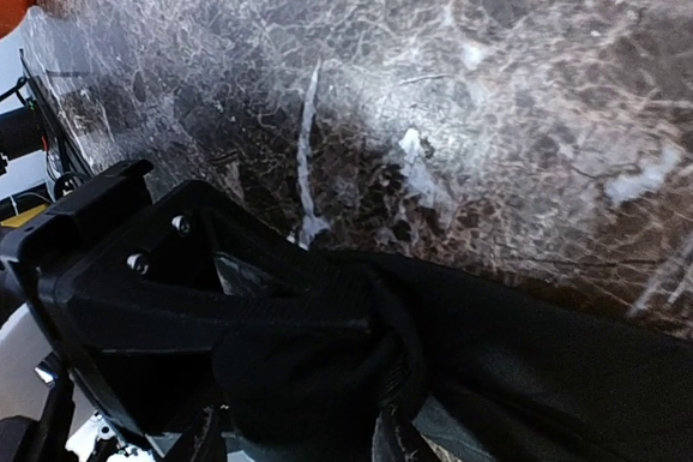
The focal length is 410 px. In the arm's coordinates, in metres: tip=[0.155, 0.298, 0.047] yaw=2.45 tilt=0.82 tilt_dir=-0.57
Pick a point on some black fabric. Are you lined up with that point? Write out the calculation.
Black fabric: at (564, 403)
Where the gripper would land, going straight down: (394, 347)
Error right in the picture ≈ 0.050 m
Error up in the picture ≈ 0.022 m, ignoring height (the point only appears below the landing spot because of the viewpoint)
Picture right, in the arm's axes = (cos(yaw), sin(yaw)) = (cos(2.45), sin(2.45)) = (-0.770, 0.638)
Picture up, in the arm's axes = (-sin(yaw), cos(yaw)) = (-0.638, -0.770)
Move = error right × picture right + error up × picture up = 0.050 × (-0.770, 0.638) + 0.022 × (-0.638, -0.770) = (-0.053, 0.015) m
New position = tip + move = (0.155, 0.298) + (-0.053, 0.015) = (0.102, 0.313) m
Distance to move = √((-0.053)² + 0.015²) = 0.055 m
Lined up (within 0.02 m)? 0.055 ≥ 0.02, so no
